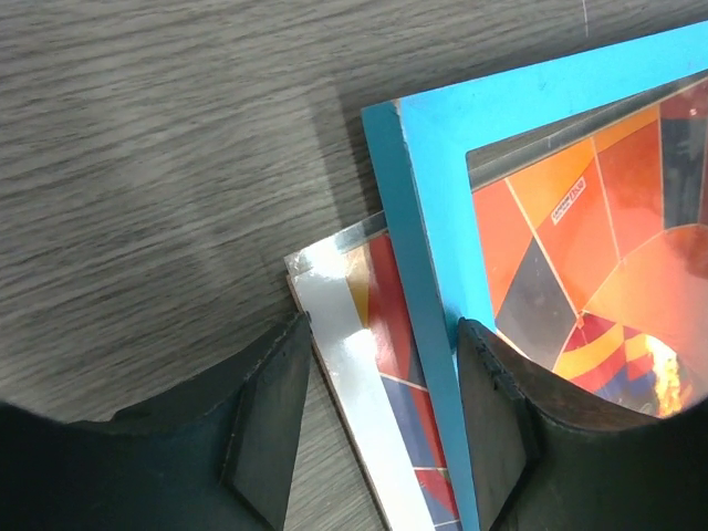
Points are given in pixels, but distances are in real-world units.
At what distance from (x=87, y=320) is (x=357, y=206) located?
83 mm

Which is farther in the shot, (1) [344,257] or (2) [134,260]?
(1) [344,257]

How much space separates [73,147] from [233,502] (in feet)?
0.300

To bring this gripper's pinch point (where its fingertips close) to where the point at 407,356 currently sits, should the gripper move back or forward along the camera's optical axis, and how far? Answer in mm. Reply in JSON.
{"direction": "forward", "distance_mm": 26}

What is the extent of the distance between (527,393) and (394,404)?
0.099 m

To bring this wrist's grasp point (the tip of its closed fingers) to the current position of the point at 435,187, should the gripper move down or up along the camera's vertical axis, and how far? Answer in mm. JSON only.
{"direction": "up", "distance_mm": 42}

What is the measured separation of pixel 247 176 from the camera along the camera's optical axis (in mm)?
139

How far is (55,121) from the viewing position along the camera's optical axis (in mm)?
116

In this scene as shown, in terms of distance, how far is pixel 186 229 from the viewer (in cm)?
13.4

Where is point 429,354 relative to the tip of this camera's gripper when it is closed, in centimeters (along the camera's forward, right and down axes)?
(1.7, 1.8, 1.2)

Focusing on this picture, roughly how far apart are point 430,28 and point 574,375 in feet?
0.572

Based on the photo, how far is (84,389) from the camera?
0.423ft

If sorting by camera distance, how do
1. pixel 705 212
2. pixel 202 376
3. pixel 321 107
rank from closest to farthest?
pixel 202 376 < pixel 321 107 < pixel 705 212

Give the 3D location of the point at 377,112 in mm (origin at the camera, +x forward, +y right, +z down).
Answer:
(138, 7, -44)

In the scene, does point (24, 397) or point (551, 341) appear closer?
point (24, 397)

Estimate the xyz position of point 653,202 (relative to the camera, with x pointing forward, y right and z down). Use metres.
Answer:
(0.236, 0.155, -0.032)

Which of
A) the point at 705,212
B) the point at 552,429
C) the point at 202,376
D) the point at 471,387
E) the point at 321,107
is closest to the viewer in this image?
the point at 552,429

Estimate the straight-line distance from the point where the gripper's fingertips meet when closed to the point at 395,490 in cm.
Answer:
7.8

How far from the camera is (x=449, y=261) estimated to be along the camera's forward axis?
151 millimetres

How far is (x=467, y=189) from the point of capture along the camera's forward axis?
14.9 cm

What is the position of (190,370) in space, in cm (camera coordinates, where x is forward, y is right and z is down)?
(14.1, -4.7, 3.0)

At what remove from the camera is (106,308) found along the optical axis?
0.420 ft

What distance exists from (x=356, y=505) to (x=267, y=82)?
5.88 inches

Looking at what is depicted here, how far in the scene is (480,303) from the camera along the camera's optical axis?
16.2cm

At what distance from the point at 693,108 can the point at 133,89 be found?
0.860ft

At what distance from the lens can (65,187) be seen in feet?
0.391

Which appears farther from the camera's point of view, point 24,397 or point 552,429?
point 24,397
